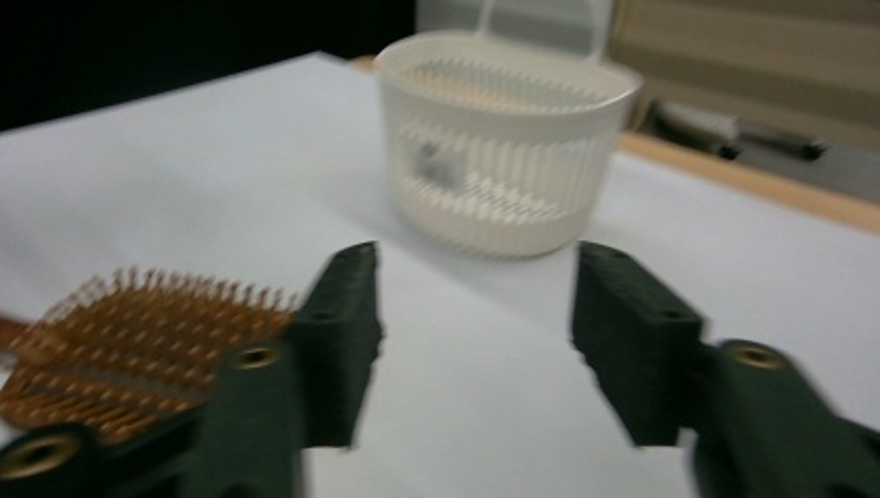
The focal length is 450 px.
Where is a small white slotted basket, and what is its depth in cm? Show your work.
Pixel: (509, 196)
Edges: (388, 141), (625, 115)
Span in the image = sqrt((625 - 388)**2 + (141 - 115)**2) = 238 px
Physical span ~ 13.9 cm
Distance from the camera = focal length * physical span / span in the image = 450 * 13.9 / 238 = 26.3 cm
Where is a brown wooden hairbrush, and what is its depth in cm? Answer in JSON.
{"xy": [121, 353], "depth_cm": 19.7}
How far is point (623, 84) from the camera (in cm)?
27.2
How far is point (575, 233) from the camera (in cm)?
29.6
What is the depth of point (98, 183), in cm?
35.0
